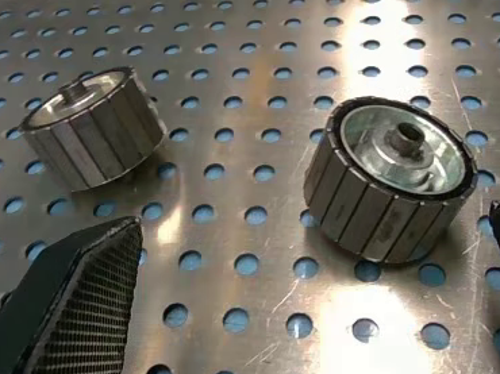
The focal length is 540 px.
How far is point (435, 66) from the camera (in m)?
0.179
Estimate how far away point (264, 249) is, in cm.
13.7
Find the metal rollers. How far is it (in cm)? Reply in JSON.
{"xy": [391, 178], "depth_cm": 11.8}
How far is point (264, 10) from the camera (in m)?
0.213
